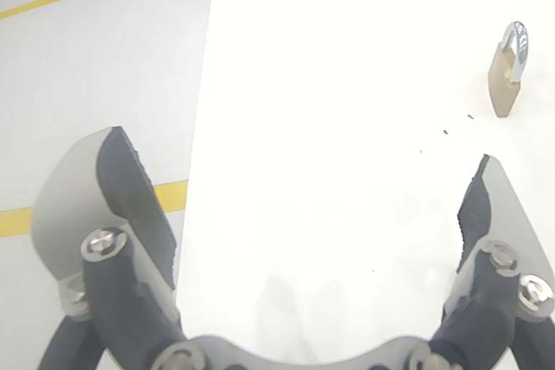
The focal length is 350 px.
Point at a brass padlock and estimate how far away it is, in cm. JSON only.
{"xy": [508, 64], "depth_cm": 23.7}
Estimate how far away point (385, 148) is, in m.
0.27
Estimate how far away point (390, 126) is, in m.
0.28
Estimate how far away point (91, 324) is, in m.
0.08
